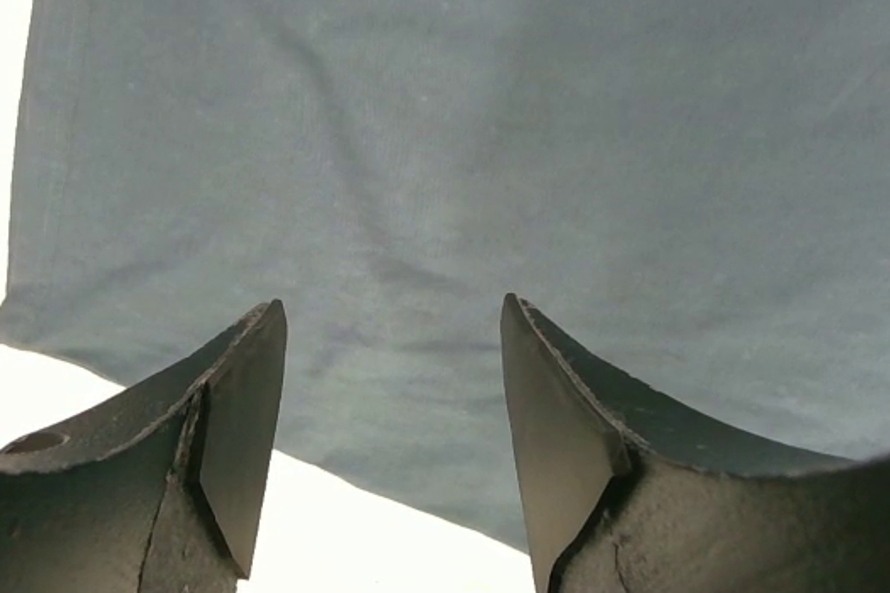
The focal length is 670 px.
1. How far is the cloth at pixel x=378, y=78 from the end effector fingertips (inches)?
Approximately 6.1 in.
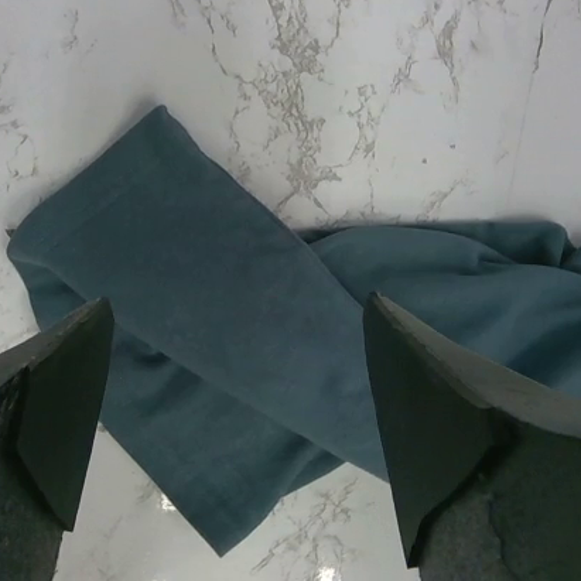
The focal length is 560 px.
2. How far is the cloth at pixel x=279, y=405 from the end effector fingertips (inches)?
Approximately 5.8 in.
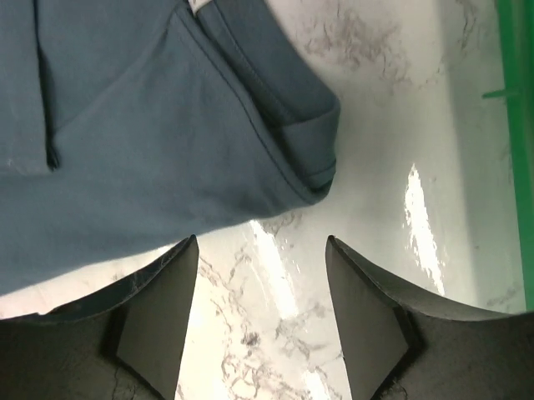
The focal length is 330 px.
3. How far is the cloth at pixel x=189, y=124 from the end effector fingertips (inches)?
Approximately 3.0 in.
